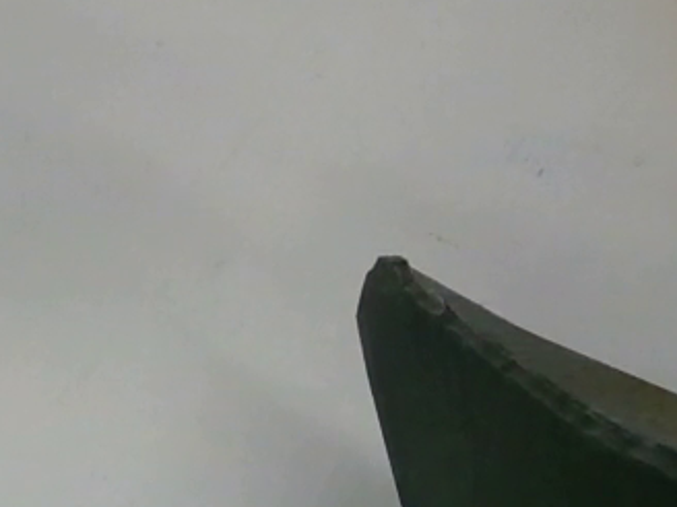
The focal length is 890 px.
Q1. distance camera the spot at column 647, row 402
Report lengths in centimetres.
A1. Maybe 9.6 cm.

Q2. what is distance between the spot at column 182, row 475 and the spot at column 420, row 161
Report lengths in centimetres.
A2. Approximately 13.8 cm.

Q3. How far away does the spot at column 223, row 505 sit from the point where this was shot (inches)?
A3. It's roughly 12.1 in from the lens.

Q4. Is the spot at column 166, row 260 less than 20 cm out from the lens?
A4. no

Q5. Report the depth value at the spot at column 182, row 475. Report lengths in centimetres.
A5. Roughly 31.8 cm from the viewpoint.

